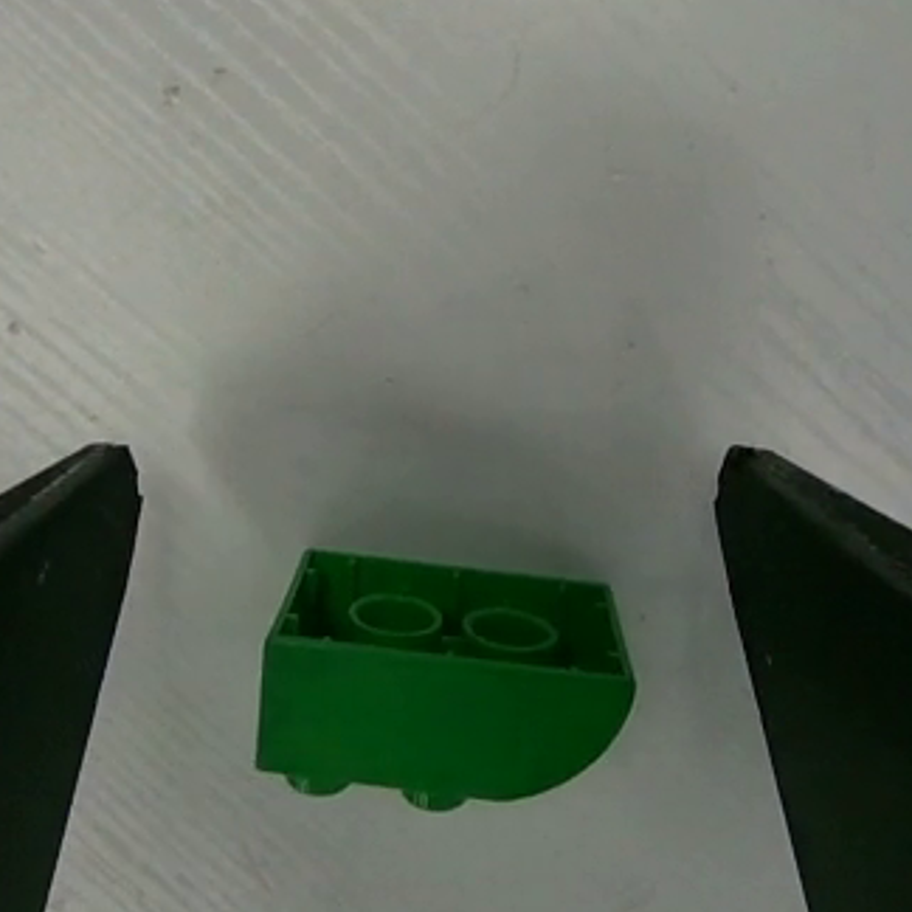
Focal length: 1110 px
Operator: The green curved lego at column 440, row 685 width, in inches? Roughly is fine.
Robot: Around 2 inches across.
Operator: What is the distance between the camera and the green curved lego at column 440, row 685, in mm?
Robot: I'd estimate 140 millimetres.
